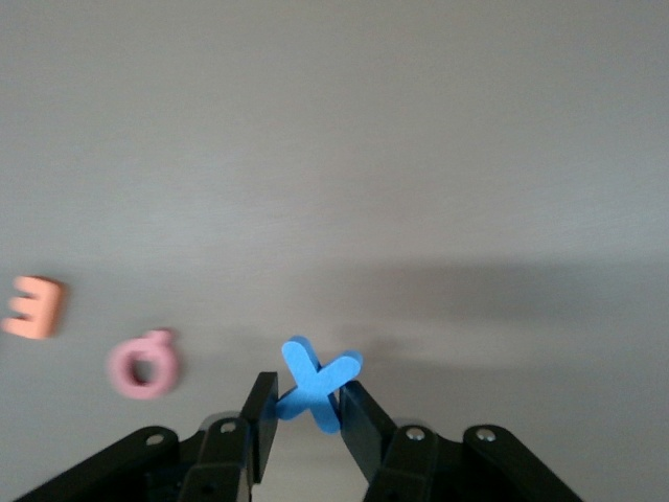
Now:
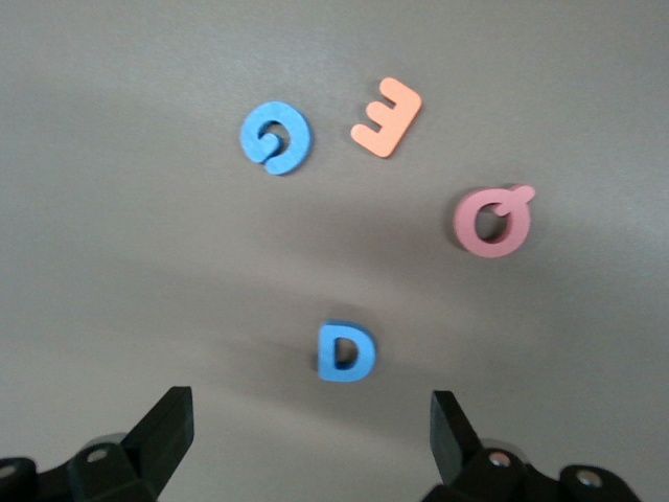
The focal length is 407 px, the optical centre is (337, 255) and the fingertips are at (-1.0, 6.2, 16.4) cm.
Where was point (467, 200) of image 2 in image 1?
[111, 355]
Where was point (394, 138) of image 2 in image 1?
[44, 321]
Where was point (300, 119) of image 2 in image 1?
out of view
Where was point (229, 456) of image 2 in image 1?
out of view
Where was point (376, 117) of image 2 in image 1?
[21, 308]
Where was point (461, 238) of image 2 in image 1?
[116, 389]
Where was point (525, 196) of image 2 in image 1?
[162, 339]
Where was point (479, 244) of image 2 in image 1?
[133, 388]
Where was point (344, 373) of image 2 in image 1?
out of view
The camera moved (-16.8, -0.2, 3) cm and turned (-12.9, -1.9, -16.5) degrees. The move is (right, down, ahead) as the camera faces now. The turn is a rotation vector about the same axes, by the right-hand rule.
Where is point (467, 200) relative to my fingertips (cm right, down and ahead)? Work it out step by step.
Same point in image 1: (111, 355)
Lens distortion: small
Corrected for the turn = (111, 355) rotated by (12.9, 1.9, 16.5) degrees = (125, 198)
Shift in x = 125 − 467 = -342 px
Pixels from centre = 125 − 337 = -212 px
Depth = (focal length × move right − pixels from centre × move ahead) ÷ shift = (407 × (-16.8) − (-212) × 3) ÷ (-342) = (-6837.6 − (-636)) ÷ (-342) = -6201.6 ÷ (-342) = 18.1 cm
Right of the camera = (x − centre x) × depth ÷ focal length = (467 − 337) × 18.1 ÷ 407 = 5.8 cm
Down from the camera = (y − centre y) × depth ÷ focal length = (200 − 255) × 18.1 ÷ 407 = -2.4 cm
Offset = (right, down, depth) − fingertips = (5.8, -2.4, 18.1) − (-1.0, 6.2, 16.4) = (6.8, -8.6, 1.7) cm
Would the fingertips close on that exact spot? no
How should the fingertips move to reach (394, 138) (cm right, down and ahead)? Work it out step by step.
Same point in image 1: (44, 321)
Lens distortion: small
Corrected for the turn = (44, 321) rotated by (12.9, 1.9, 16.5) degrees = (67, 147)
Shift in x = 67 − 394 = -327 px
Pixels from centre = 67 − 337 = -270 px
Depth = (focal length × move right − pixels from centre × move ahead) ÷ shift = (407 × (-16.8) − (-270) × 3) ÷ (-327) = (-6837.6 − (-810)) ÷ (-327) = -6027.6 ÷ (-327) = 18.4 cm
Right of the camera = (x − centre x) × depth ÷ focal length = (394 − 337) × 18.4 ÷ 407 = 2.6 cm
Down from the camera = (y − centre y) × depth ÷ focal length = (138 − 255) × 18.4 ÷ 407 = -5.3 cm
Offset = (right, down, depth) − fingertips = (2.6, -5.3, 18.4) − (-1.0, 6.2, 16.4) = (3.6, -11.5, 2.0) cm
Would the fingertips close on that exact spot? no
